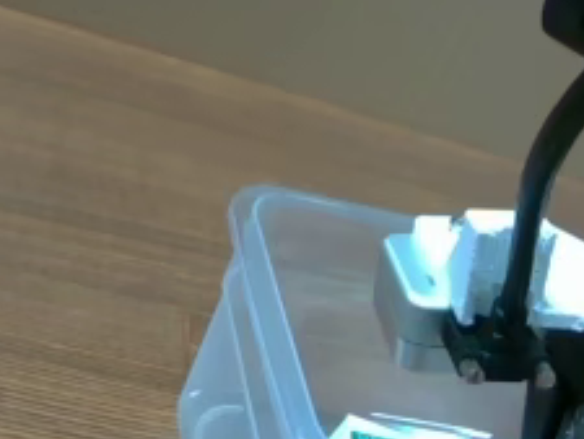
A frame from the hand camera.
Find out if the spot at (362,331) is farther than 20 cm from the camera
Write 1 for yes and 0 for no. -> 1
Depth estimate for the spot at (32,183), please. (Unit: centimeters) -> 41.5 cm.
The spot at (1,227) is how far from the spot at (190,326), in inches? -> Approximately 3.9 in.
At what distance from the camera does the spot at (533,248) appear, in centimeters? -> 22.7 cm.
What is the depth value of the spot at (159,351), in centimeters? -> Roughly 35.9 cm from the viewpoint.
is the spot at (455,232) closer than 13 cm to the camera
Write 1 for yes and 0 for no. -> 0
